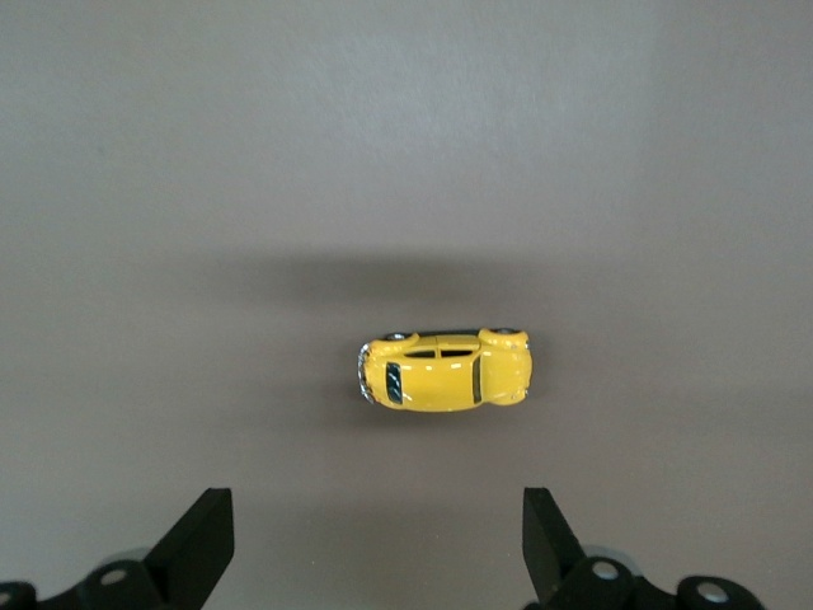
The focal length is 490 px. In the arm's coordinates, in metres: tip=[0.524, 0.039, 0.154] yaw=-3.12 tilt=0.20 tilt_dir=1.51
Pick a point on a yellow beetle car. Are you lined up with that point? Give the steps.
Yellow beetle car: at (441, 369)
Spot straight below the gripper: (397, 344)
Error right in the image ~ 0.027 m
Error up in the image ~ -0.011 m
Image right, in the arm's axes = (cos(yaw), sin(yaw)) = (cos(-3.12), sin(-3.12)) = (-1.000, -0.022)
Image up, in the arm's axes = (-sin(yaw), cos(yaw)) = (0.022, -1.000)
Move = error right * image right + error up * image up = 0.027 * (-1.000, -0.022) + (-0.011) * (0.022, -1.000) = (-0.027, 0.010) m
Goal = tip + move = (0.524, 0.039) + (-0.027, 0.010) = (0.497, 0.049) m
Distance to move = sqrt((-0.027)**2 + 0.010**2) = 0.029 m
Lined up (within 0.02 m)? 0.029 >= 0.02, so no
